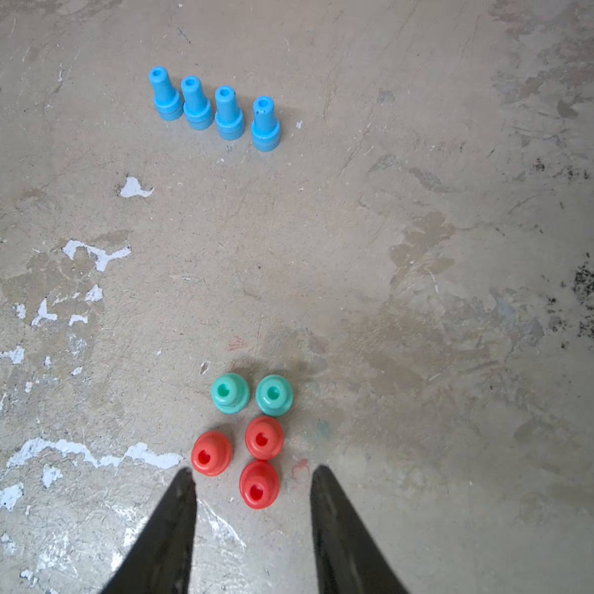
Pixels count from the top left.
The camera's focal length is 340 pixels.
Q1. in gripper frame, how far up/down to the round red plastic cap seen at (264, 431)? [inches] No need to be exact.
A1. The gripper's vertical error to the round red plastic cap seen at (264, 431), expressed in its own frame, is 3 in down.

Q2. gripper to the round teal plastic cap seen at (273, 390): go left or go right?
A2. right

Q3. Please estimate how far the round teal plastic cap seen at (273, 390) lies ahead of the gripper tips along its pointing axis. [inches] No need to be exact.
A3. The round teal plastic cap seen at (273, 390) is 4 in ahead.

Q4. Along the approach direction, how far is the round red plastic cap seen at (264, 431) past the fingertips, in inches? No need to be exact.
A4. The round red plastic cap seen at (264, 431) is 3 in ahead.

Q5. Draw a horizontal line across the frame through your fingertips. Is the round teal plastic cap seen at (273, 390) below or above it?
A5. The round teal plastic cap seen at (273, 390) appears above the fingertips in the frame.

